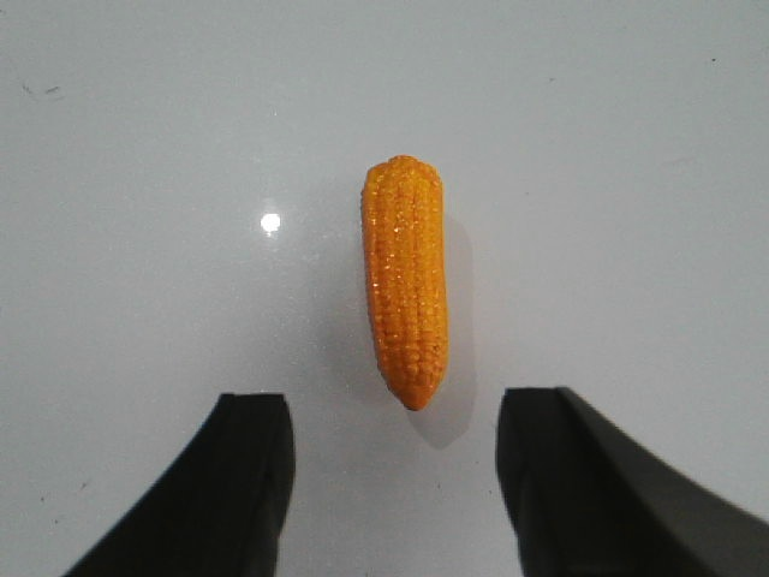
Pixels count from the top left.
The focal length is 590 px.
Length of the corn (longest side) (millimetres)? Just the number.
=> 135
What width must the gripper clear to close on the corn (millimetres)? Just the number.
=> 39
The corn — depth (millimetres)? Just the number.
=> 314
